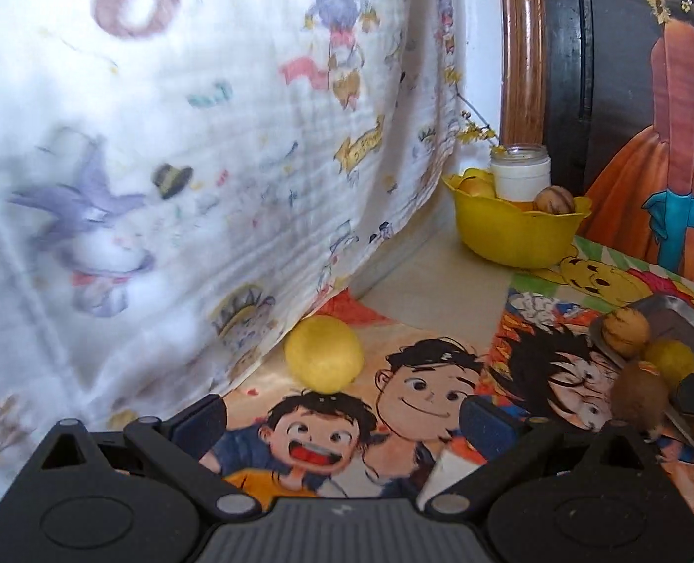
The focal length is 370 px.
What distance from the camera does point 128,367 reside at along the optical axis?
0.13 m

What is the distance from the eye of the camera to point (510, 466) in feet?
0.22

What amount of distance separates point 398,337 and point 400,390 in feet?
0.23

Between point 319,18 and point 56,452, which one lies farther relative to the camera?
point 319,18

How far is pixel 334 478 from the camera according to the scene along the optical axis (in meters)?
0.20

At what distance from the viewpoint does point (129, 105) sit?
104mm

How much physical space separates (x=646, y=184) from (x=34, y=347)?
971 mm

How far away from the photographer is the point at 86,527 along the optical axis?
0.04 m

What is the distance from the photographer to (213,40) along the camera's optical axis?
122 mm

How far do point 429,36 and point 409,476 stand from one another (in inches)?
16.85

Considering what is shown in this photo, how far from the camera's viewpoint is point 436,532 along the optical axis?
0.161ft

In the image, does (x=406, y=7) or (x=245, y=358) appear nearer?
(x=245, y=358)

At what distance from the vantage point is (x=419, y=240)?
0.51 m

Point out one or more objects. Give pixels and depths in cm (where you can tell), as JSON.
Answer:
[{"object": "printed white cloth", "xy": [142, 189], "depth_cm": 12.0}, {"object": "yellow lemon", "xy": [323, 352], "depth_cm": 25.2}, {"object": "kiwi", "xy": [641, 401], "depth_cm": 19.8}, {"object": "tray", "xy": [685, 313]}, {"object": "white jar", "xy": [520, 171], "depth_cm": 40.5}, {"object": "yellow bowl", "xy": [517, 230], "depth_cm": 40.7}]

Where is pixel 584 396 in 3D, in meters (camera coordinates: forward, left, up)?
(0.255, -0.206, -0.094)

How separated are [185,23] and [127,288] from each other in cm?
11.0

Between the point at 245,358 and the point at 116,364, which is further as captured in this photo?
the point at 245,358

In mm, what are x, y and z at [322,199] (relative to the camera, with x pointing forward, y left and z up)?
(218, 15, 50)
